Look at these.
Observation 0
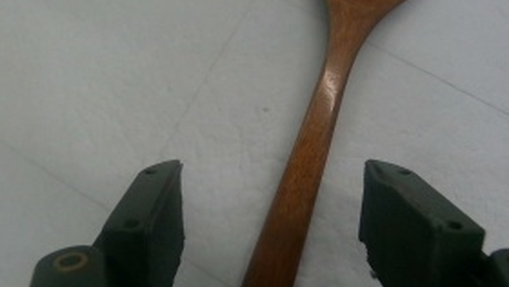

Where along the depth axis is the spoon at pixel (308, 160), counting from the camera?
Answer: 12.3 centimetres
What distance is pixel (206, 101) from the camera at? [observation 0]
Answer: 13.4 centimetres
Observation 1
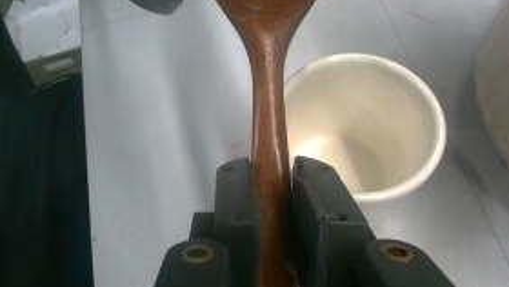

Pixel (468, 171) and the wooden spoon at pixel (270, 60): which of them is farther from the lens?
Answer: Pixel (468, 171)
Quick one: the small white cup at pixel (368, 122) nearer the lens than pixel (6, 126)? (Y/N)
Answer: Y
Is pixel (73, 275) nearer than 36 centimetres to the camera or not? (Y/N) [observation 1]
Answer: Y
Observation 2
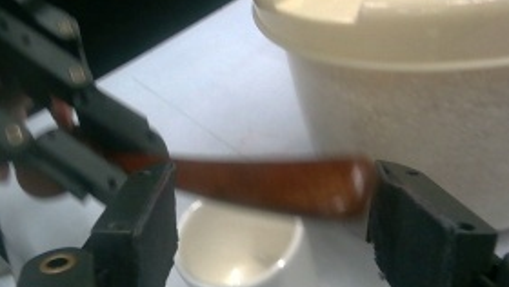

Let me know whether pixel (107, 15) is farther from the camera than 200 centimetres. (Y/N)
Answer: N
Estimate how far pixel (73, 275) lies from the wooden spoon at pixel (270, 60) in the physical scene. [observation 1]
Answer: 22.8 centimetres
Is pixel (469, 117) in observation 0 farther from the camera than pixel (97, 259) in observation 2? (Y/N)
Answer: Y
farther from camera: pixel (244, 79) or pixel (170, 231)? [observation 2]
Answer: Pixel (244, 79)
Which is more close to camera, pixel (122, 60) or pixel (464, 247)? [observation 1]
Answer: Pixel (464, 247)
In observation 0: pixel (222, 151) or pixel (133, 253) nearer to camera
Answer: Pixel (133, 253)
